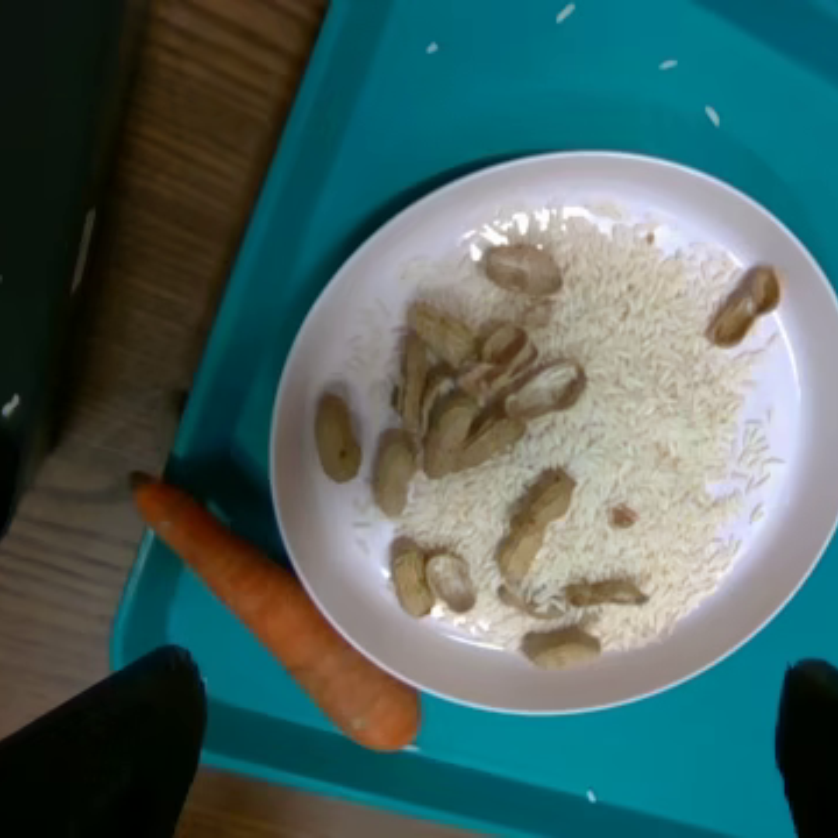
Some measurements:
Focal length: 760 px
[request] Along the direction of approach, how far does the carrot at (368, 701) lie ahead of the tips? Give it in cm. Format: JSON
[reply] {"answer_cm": 10.9}
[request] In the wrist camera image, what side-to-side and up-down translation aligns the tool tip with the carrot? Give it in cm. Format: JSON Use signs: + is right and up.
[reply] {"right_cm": -4.0, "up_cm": -11.7}
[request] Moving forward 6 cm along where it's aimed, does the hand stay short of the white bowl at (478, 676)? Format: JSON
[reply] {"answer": true}
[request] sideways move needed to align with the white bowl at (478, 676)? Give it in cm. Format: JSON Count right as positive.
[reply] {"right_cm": -0.5}
